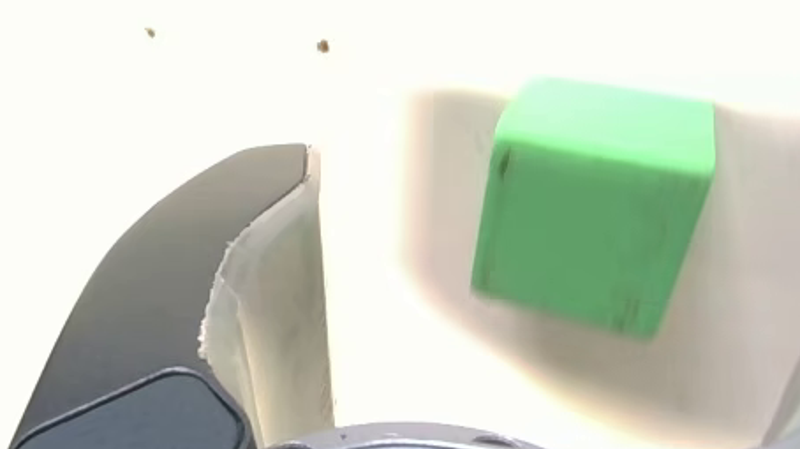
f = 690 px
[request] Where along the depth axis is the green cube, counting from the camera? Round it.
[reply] Along the camera's viewing axis, the green cube is 13 centimetres out.
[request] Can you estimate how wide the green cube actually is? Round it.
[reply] For the green cube, the width is 4 centimetres.
